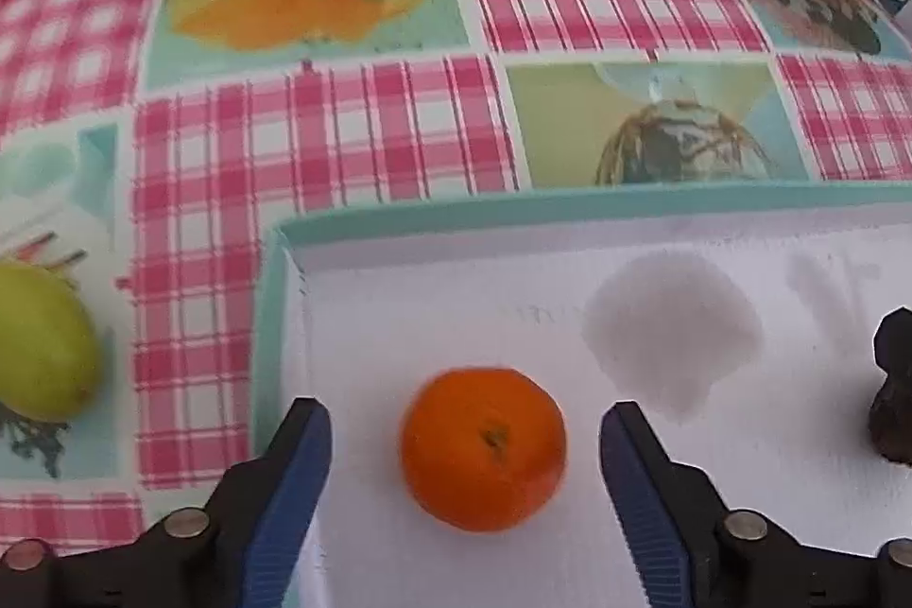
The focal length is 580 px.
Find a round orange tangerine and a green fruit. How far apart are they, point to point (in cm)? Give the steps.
Round orange tangerine: pixel (484, 439), depth ≈ 11.5 cm
Green fruit: pixel (22, 327), depth ≈ 11.2 cm
Difference across the image ≈ 11.4 cm
Depth difference = 11.5 - 11.2 = 0.3 cm
Total distance = √(difference across the image² + depth difference²) = √(11.4² + 0.3²) = 11.4 cm
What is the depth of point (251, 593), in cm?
6.7
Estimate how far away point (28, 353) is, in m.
0.11
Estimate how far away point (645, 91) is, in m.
0.19
